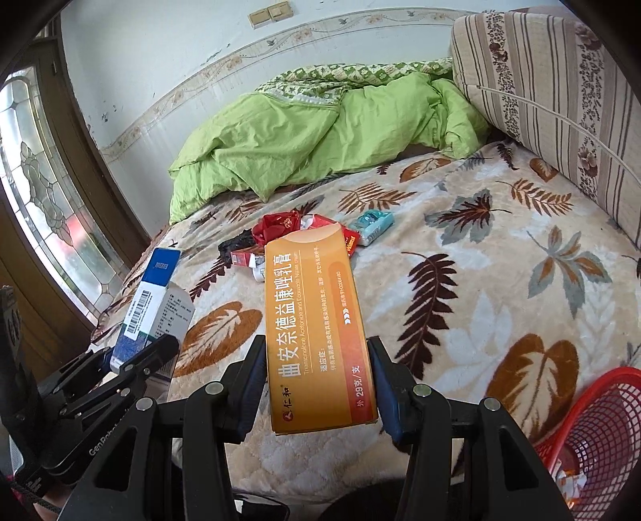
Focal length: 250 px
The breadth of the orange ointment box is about 1.7 inches.
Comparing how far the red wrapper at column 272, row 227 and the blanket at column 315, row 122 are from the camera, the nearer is the red wrapper.
